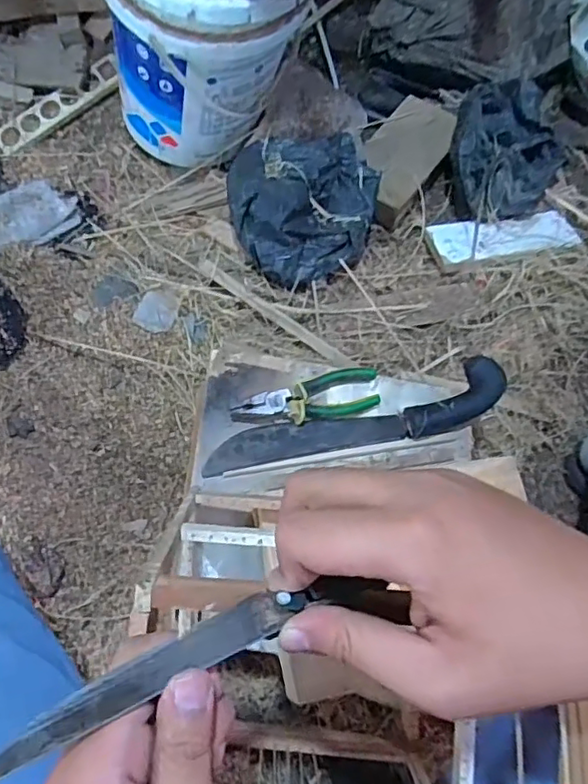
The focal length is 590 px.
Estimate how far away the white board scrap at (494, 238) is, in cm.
93.8
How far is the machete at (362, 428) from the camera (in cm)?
65.4
